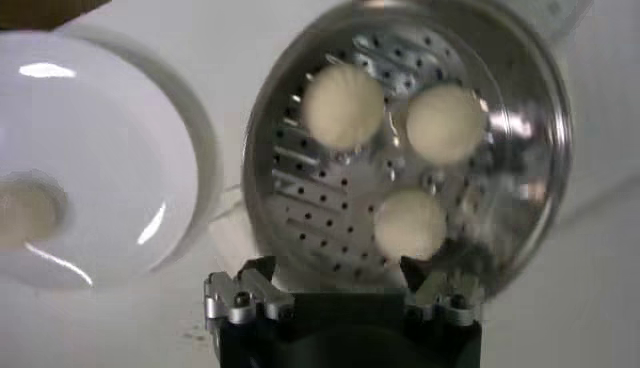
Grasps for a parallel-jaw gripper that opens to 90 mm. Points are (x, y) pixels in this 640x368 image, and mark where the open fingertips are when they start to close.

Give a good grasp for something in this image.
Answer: [[433, 171], [450, 78]]

